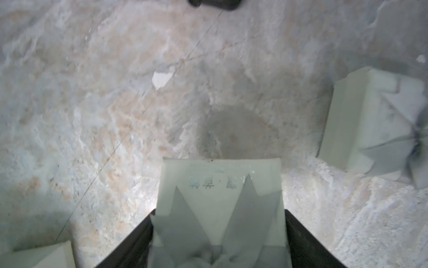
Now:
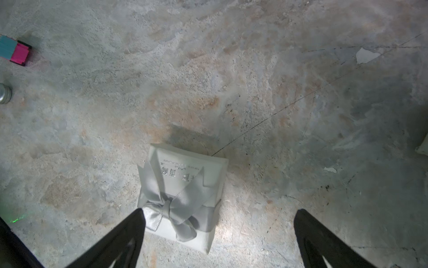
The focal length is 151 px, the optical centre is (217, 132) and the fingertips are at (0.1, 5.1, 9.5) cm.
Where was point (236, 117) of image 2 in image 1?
[64, 189]
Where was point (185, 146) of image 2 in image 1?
[26, 241]
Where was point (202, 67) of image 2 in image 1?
[4, 150]
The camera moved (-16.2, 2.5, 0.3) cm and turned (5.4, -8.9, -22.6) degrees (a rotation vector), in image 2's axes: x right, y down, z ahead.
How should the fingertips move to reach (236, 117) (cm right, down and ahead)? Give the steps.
Same point in image 1: (64, 189)
Lens distortion: small
Corrected for the turn = (64, 189) rotated by (-5.4, 8.9, 22.6) degrees = (92, 144)
Parallax in x = 92 - 236 = -144 px
Pixels from centre = 92 - 217 = -125 px
Depth = (focal length * move right - pixels from centre * move ahead) / parallax = (151 * (-16.2) - (-125) * 0.3) / (-144) = (-2446.2 - (-37.5)) / (-144) = -2408.7 / (-144) = 16.7 cm
Right of the camera ≈ 2.1 cm
Down from the camera ≈ -1.5 cm
From the fingertips = (right, down, depth) - fingertips = (2.1, -1.5, 16.7) - (0.1, 5.1, 9.5) = (2.0, -6.6, 7.2) cm
If I closed now, would that point be between the fingertips? no
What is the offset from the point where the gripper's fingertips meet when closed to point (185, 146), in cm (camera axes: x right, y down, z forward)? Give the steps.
Same point in image 1: (26, 241)
Lens distortion: small
Corrected for the turn = (26, 241) rotated by (-5.4, 8.9, 22.6) degrees = (47, 173)
Parallax in x = 47 - 185 = -138 px
Pixels from centre = 47 - 217 = -170 px
Depth = (focal length * move right - pixels from centre * move ahead) / parallax = (151 * (-16.2) - (-170) * 0.3) / (-138) = (-2446.2 - (-51)) / (-138) = -2395.2 / (-138) = 17.4 cm
Right of the camera = (x - centre x) * depth / focal length = (185 - 217) * 17.4 / 151 = -3.7 cm
Down from the camera = (y - centre y) * depth / focal length = (146 - 132) * 17.4 / 151 = 1.6 cm
From the fingertips = (right, down, depth) - fingertips = (-3.7, 1.6, 17.4) - (0.1, 5.1, 9.5) = (-3.8, -3.5, 7.9) cm
If I closed now, would that point be between the fingertips? no
